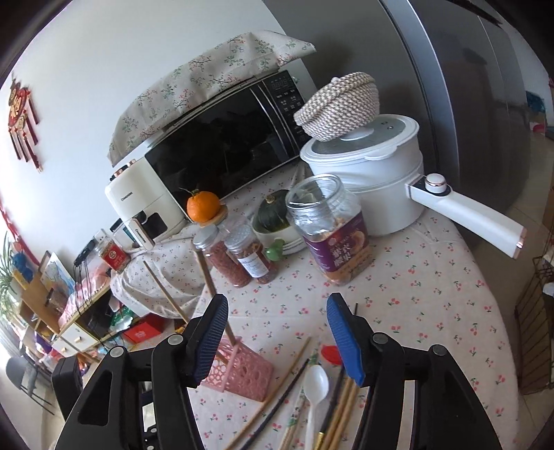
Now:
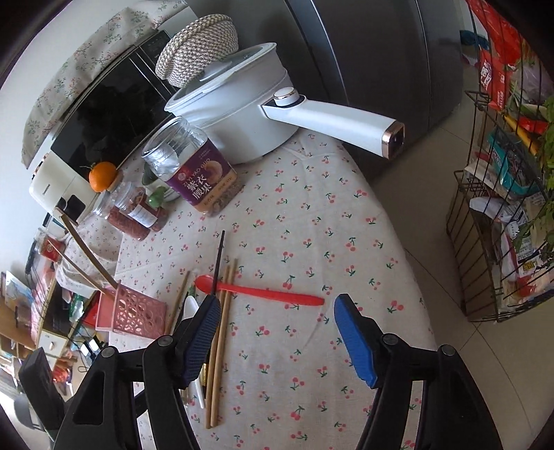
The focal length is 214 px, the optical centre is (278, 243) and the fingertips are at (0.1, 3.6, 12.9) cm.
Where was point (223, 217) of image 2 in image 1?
[353, 288]
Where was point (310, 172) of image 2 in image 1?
[438, 257]
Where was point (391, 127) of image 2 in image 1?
[522, 234]
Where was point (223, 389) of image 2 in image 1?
out of view
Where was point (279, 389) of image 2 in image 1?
out of view
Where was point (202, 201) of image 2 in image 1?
[338, 270]
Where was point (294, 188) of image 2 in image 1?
[426, 272]
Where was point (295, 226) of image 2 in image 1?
[428, 310]
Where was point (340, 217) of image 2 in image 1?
[466, 304]
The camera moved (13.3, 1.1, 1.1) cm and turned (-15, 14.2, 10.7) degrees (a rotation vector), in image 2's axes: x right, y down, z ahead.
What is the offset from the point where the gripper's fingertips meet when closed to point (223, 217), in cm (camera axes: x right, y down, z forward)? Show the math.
Same point in image 1: (353, 288)
Lens distortion: too large to triangulate
Estimated depth ≈ 34.8 cm
Right of the camera ≈ -9.2 cm
Down from the camera ≈ -4.4 cm
From the fingertips = (right, down, depth) − fingertips = (-9.2, -4.4, 34.8) − (0.1, 3.6, 12.9) = (-9.3, -8.0, 21.9) cm
Between the fingers? no
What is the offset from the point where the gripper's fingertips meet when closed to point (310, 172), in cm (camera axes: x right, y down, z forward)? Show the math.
Same point in image 1: (438, 257)
Lens distortion: too large to triangulate
Estimated depth ≈ 31.6 cm
Right of the camera ≈ 4.9 cm
Down from the camera ≈ -11.1 cm
From the fingertips = (right, down, depth) − fingertips = (4.9, -11.1, 31.6) − (0.1, 3.6, 12.9) = (4.8, -14.7, 18.7) cm
Between the fingers? no
